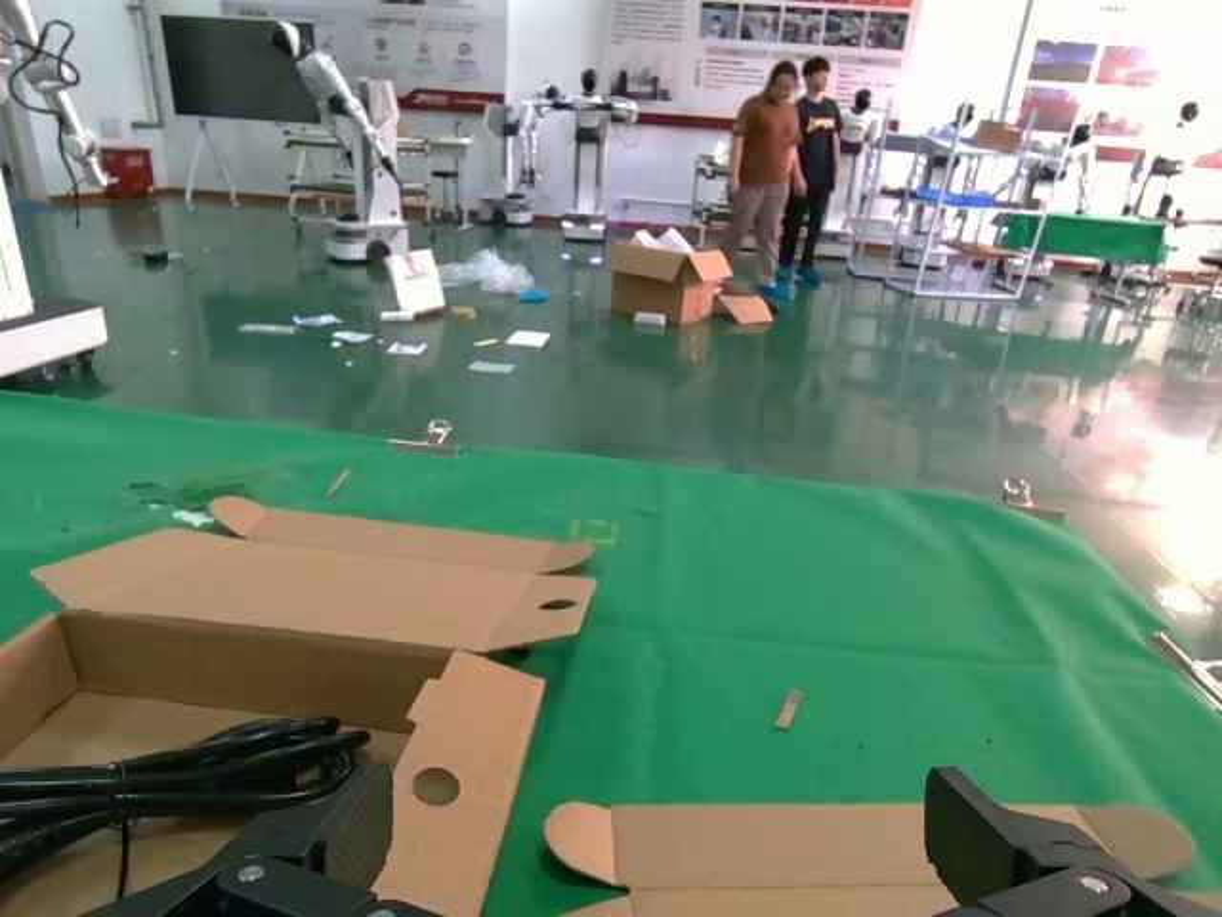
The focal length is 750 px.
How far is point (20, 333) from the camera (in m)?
2.667
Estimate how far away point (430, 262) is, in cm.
408.0
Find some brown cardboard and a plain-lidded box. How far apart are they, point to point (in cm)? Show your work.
Brown cardboard: at (287, 526), depth ≈ 60.0 cm
Plain-lidded box: at (673, 285), depth ≈ 421.7 cm
Offset in the image plane ≈ 120.6 cm
Depth offset = 421.7 - 60.0 = 361.7 cm
Distance = √(offset in the image plane² + depth offset²) = √(120.6² + 361.7²) = 381.3 cm
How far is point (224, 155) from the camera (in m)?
6.025
